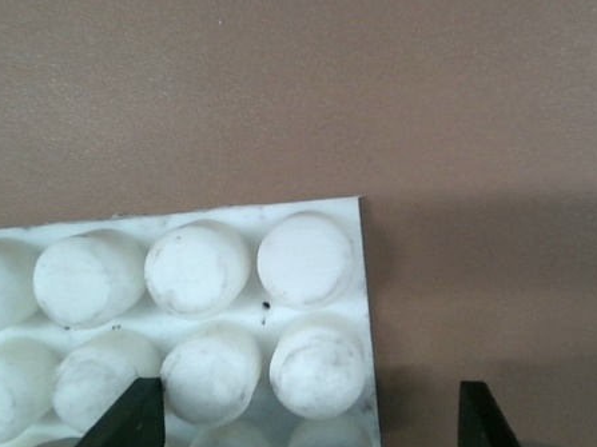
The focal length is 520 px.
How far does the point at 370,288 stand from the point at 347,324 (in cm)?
1.4

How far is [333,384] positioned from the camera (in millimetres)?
148

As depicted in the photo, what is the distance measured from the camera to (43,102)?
16.6cm

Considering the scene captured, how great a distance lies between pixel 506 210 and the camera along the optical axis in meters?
0.155

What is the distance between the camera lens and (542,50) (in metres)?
0.149

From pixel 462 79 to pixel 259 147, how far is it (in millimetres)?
66

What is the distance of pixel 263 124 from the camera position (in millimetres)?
160

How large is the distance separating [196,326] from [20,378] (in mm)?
52

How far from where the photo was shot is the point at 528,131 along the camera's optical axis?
152 millimetres

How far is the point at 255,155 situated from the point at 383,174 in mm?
40

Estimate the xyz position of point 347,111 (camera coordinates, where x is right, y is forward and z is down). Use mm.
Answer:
(15, 157, -34)

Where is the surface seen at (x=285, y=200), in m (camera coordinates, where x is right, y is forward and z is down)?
(-0.004, 0.163, -0.007)

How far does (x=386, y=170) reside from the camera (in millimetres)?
158

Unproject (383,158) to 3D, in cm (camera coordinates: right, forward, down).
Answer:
(2.7, 15.7, -2.0)

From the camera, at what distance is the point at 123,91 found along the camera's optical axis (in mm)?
163

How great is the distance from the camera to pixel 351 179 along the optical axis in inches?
6.28

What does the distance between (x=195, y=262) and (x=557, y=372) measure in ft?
0.386

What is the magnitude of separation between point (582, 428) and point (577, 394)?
0.012 m
